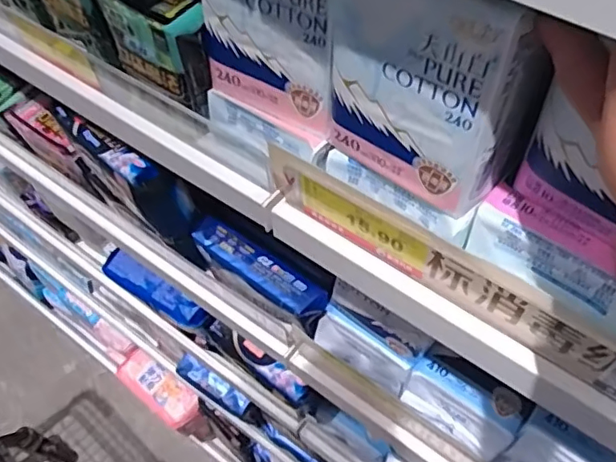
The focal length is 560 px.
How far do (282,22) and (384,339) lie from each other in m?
0.297

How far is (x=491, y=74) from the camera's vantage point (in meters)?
0.222

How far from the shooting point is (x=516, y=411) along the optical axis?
46.0 centimetres

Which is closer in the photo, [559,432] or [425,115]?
[425,115]

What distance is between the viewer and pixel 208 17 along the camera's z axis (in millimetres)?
324

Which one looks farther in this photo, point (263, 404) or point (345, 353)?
point (263, 404)

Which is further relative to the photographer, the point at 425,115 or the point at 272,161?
the point at 272,161

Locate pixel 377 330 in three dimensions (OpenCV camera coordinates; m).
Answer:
(0.061, 0.086, 0.484)

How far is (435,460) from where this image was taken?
525mm

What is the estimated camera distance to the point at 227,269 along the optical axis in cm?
55.3

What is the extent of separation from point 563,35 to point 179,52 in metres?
0.221

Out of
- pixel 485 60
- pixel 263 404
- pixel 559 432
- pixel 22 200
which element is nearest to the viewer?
pixel 485 60

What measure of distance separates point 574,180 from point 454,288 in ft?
0.312

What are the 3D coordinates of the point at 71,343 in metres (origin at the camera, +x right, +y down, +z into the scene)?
(-0.735, 0.351, 1.769)

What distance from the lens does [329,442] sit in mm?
781

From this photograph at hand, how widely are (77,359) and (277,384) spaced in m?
1.291

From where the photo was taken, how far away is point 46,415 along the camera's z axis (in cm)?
165.3

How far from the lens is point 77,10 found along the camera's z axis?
380 mm

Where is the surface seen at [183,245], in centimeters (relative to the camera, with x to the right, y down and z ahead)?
(-12.8, 1.5, 57.9)

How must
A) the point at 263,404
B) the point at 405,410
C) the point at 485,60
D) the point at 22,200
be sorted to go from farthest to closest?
the point at 22,200, the point at 263,404, the point at 405,410, the point at 485,60

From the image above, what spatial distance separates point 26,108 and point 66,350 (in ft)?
4.166

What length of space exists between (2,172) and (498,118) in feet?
3.286

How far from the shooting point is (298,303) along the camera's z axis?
513 millimetres
